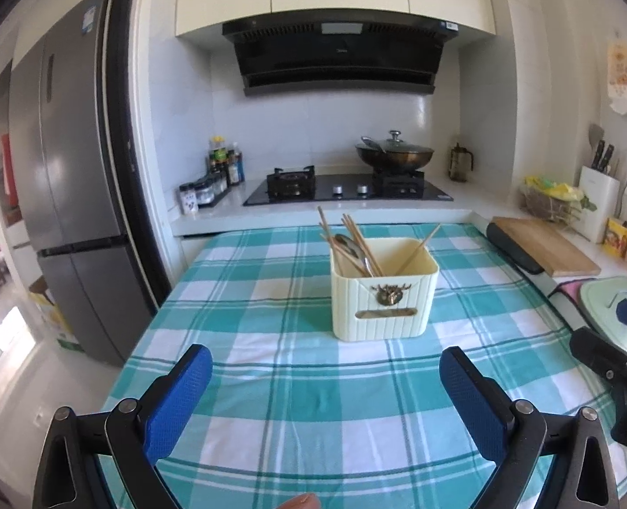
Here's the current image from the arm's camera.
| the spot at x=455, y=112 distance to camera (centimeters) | 114.2 |
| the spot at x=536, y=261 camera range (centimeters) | 47.7 |
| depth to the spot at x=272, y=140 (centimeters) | 126.4 |
